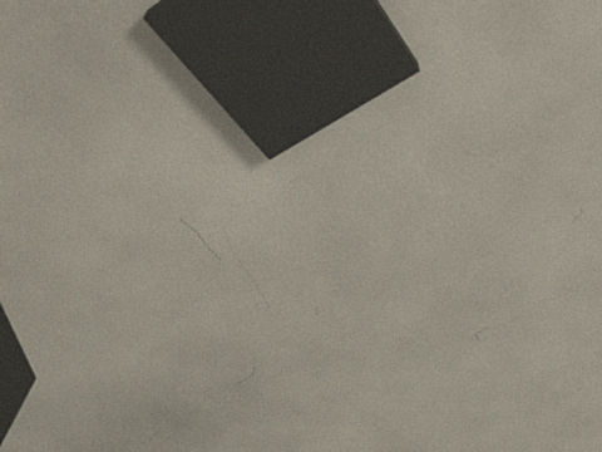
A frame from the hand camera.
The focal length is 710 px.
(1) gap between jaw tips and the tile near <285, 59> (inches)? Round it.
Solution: 4 inches
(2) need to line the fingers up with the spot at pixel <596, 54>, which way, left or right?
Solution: right
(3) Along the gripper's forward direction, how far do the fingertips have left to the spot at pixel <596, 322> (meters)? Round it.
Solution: 0.10 meters
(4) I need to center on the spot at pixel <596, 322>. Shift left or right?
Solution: right
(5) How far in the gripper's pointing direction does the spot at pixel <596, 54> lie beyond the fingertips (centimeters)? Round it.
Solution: 10 centimeters
